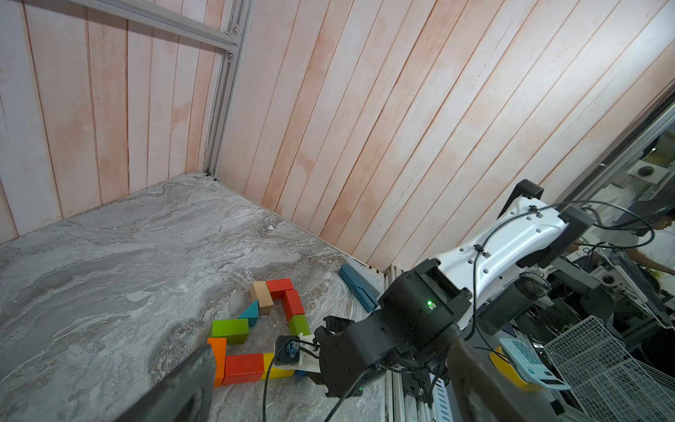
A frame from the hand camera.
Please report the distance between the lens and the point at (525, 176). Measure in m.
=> 0.680 m.
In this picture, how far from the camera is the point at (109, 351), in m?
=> Around 0.338 m.
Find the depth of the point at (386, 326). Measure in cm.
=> Its depth is about 28.5 cm.
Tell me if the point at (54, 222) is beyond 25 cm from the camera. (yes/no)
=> yes
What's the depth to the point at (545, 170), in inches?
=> Close to 26.2 in.
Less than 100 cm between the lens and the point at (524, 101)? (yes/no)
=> yes
